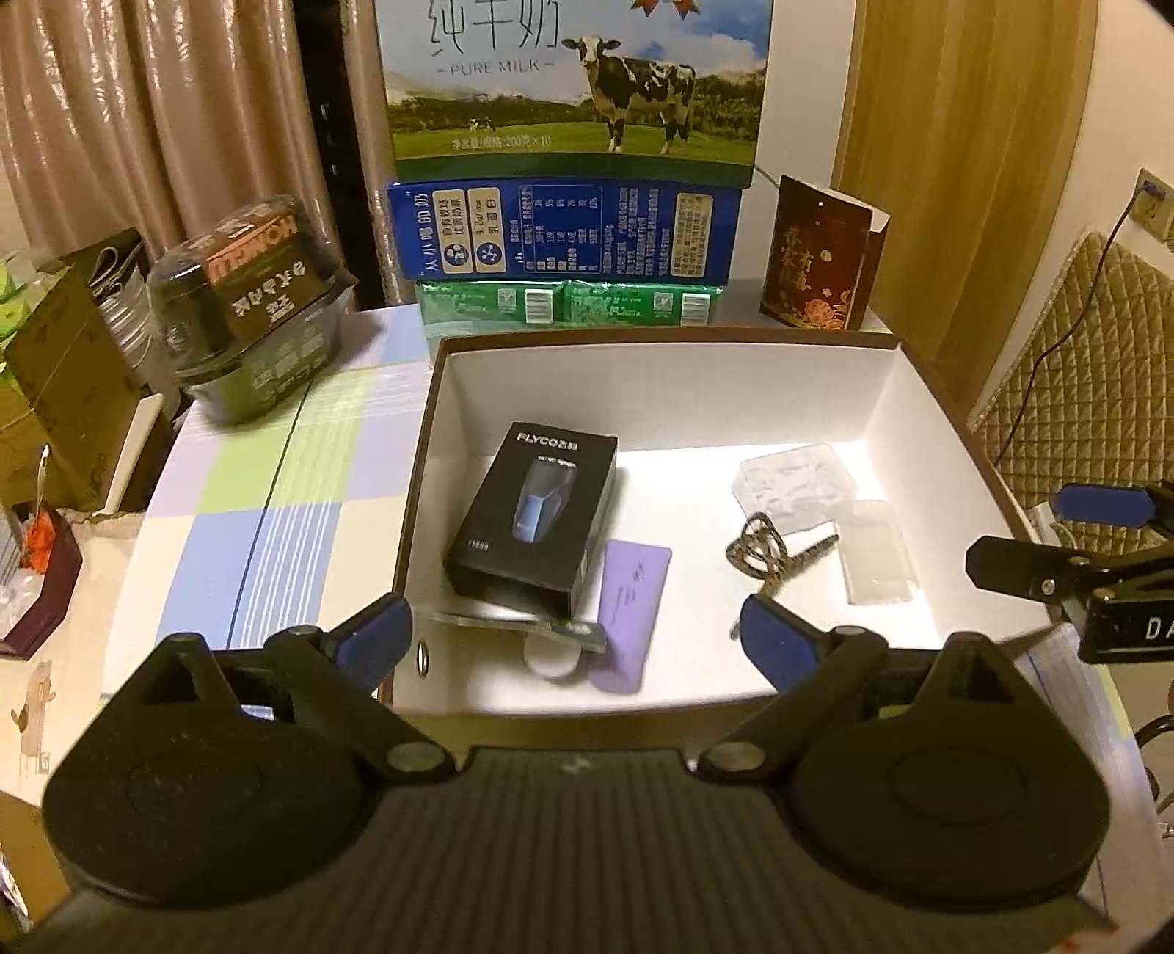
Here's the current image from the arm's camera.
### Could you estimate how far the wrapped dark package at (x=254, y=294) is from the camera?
Around 39.9 cm.

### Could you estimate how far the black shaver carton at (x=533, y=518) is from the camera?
Around 34.4 cm.

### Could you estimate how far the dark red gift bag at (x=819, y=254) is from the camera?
Around 47.5 cm.

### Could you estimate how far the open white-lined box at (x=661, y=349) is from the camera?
Around 36.8 cm.

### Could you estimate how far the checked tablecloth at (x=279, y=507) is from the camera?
Around 40.6 cm.

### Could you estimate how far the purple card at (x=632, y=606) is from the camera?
Around 32.8 cm.

